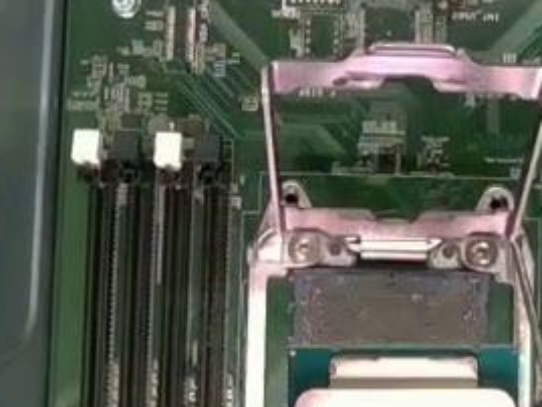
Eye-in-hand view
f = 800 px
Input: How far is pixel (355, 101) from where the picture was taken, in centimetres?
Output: ~21.5 cm
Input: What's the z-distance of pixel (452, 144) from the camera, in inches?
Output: ~8.4 in
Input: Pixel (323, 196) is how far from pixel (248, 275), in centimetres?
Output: ~2.9 cm
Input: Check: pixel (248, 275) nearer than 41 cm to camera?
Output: Yes
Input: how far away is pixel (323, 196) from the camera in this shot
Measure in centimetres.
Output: ~21.7 cm
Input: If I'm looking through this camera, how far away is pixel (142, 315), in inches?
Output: ~8.6 in
